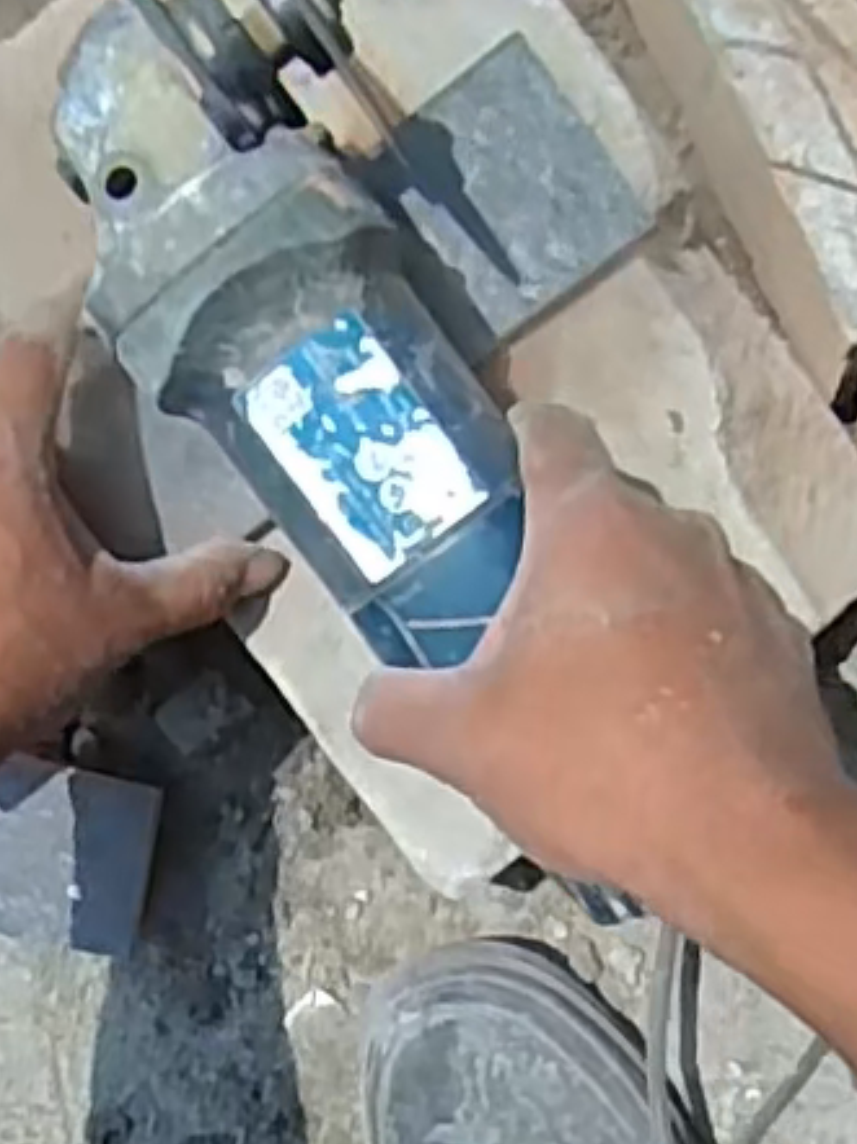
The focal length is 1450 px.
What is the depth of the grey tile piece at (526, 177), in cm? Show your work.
Edge pixels: (432, 95), (574, 294)
Physical span ≈ 7.3 cm
Span in the image = √((574 - 432)² + (294 - 95)²) = 244 px
Depth = focal length × physical span / span in the image = 1450 × 7.3 / 244 = 43.4 cm
